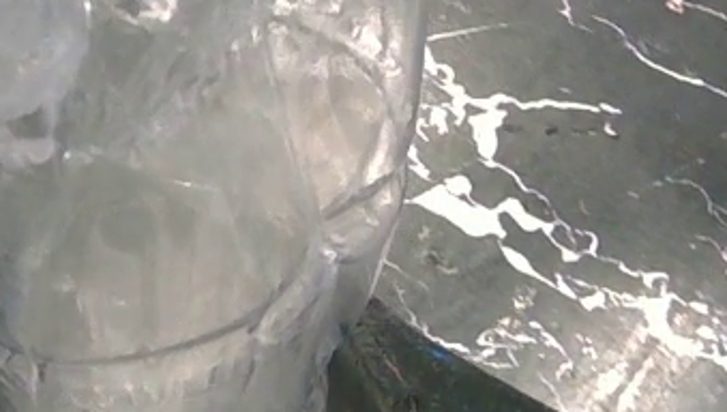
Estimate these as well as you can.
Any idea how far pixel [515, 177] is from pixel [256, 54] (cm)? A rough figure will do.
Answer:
Looks like 27 cm.
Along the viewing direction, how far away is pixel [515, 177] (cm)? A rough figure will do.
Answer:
It's about 35 cm away.
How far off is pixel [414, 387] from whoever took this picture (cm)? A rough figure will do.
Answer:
Somewhere near 9 cm.
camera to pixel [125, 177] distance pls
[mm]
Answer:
Its depth is about 82 mm.
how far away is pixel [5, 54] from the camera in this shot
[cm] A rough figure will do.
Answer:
That's 7 cm.
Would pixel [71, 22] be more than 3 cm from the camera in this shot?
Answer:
Yes.
